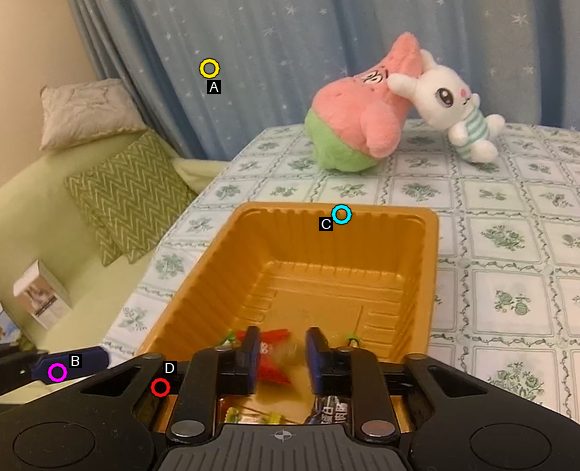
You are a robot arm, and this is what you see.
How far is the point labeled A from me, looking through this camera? ~1005 mm
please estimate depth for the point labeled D ~77 mm
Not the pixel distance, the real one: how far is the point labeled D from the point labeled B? ~131 mm
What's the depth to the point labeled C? ~313 mm
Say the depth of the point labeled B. ~145 mm
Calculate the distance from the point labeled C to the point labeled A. ~953 mm
